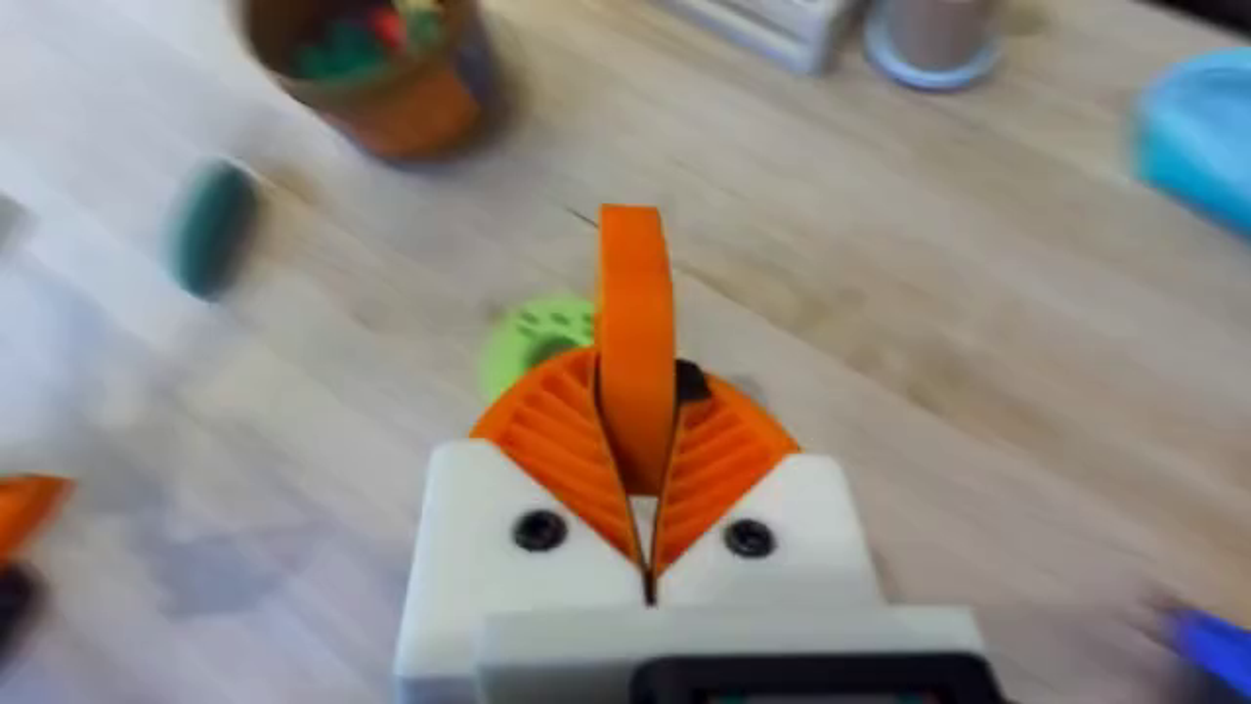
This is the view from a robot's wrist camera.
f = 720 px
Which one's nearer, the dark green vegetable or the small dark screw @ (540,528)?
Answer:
the small dark screw
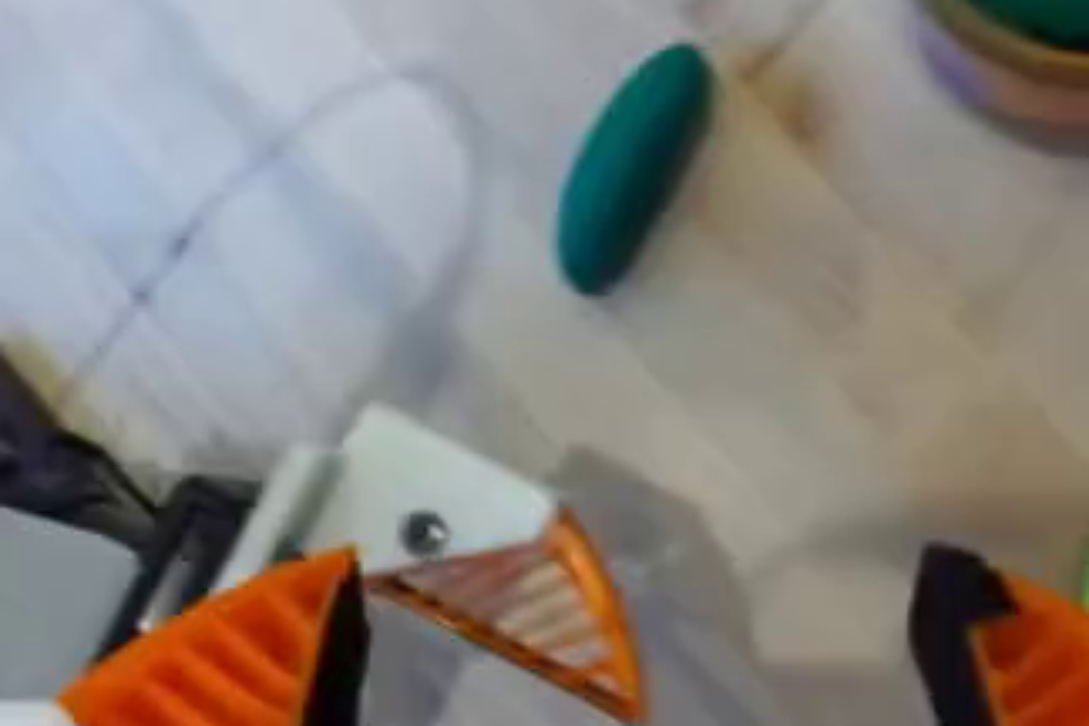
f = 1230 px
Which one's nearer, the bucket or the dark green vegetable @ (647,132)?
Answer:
the bucket
